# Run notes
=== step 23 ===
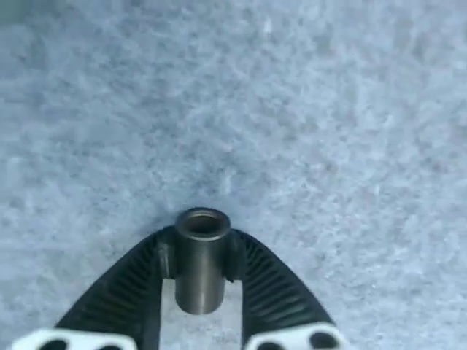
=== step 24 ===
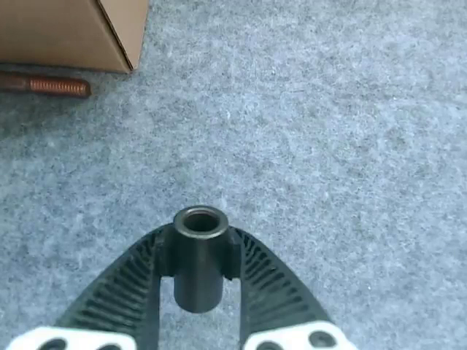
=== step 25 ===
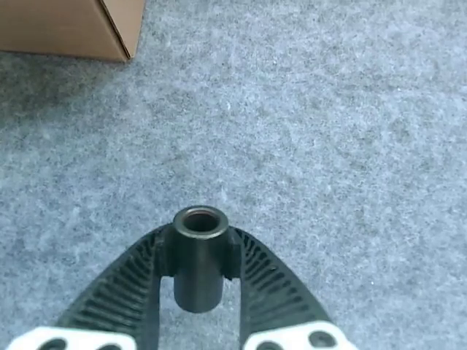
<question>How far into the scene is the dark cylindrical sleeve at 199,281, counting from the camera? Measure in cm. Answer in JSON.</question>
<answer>{"value_cm": 11.3}</answer>
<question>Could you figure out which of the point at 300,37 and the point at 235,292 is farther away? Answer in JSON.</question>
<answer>{"value": "point at 300,37"}</answer>
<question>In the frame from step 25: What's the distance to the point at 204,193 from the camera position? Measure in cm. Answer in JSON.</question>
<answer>{"value_cm": 15.6}</answer>
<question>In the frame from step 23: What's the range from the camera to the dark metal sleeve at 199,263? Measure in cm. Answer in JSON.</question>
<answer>{"value_cm": 10.8}</answer>
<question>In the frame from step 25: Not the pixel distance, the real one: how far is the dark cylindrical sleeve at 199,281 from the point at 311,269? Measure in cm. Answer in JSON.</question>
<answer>{"value_cm": 6.0}</answer>
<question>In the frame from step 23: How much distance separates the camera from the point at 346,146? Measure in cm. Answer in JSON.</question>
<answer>{"value_cm": 10.5}</answer>
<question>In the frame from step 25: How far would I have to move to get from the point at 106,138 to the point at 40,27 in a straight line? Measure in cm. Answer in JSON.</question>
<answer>{"value_cm": 5.6}</answer>
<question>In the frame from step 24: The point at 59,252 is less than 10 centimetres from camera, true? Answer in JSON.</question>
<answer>{"value": false}</answer>
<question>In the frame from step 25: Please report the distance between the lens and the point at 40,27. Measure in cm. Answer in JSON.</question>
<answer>{"value_cm": 14.7}</answer>
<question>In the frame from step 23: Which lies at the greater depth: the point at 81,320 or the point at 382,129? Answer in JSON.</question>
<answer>{"value": "point at 382,129"}</answer>
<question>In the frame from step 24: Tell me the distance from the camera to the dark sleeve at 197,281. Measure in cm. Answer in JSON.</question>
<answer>{"value_cm": 11.7}</answer>
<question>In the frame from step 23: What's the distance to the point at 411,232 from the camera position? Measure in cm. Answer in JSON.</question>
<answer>{"value_cm": 12.0}</answer>
